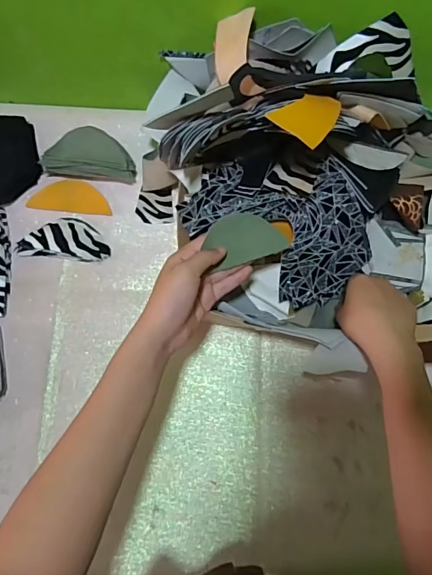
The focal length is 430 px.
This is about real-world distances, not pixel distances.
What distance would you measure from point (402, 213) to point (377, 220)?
0.094 feet

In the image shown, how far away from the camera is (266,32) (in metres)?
0.462

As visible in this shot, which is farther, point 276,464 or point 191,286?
point 276,464

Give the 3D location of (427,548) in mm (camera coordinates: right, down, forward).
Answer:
(164, 200, 349)

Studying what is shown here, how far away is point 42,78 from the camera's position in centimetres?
56.7

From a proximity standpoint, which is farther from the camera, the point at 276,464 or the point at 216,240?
the point at 276,464

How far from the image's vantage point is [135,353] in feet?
1.233

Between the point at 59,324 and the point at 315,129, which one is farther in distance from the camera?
the point at 59,324

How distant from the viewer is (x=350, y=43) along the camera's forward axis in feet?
1.442

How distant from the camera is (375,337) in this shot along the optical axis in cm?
38.9

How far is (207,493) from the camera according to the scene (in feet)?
1.710

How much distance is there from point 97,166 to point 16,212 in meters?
0.130

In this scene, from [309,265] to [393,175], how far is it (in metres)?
0.155

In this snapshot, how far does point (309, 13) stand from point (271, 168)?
7.08 inches

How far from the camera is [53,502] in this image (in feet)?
1.099

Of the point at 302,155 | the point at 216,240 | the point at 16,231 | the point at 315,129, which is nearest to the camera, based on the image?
the point at 315,129

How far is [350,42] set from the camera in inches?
17.30

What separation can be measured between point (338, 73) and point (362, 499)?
1.575 ft

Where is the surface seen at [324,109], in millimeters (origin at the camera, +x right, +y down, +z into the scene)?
(107, -175, 403)

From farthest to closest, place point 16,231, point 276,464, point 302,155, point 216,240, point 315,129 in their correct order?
1. point 16,231
2. point 276,464
3. point 302,155
4. point 216,240
5. point 315,129

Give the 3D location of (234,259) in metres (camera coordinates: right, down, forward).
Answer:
(0.019, -0.029, 0.432)

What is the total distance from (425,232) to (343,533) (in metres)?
0.347

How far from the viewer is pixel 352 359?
419mm
